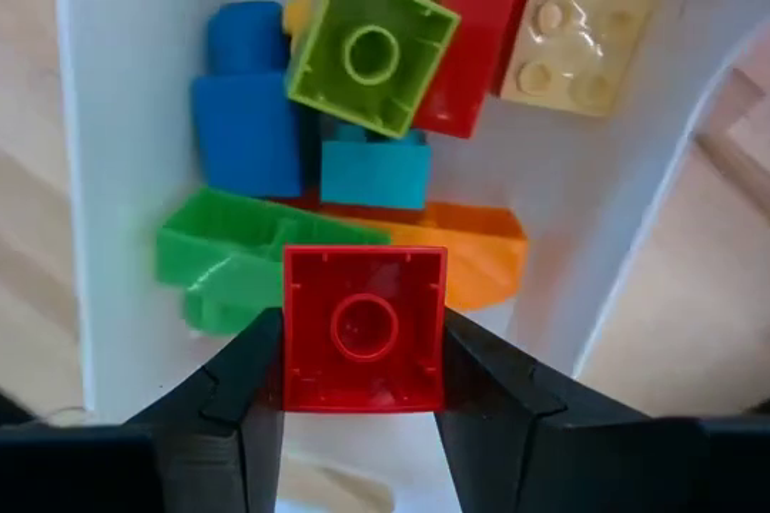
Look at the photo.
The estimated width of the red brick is 3 cm.
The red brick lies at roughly 9 cm from the camera.
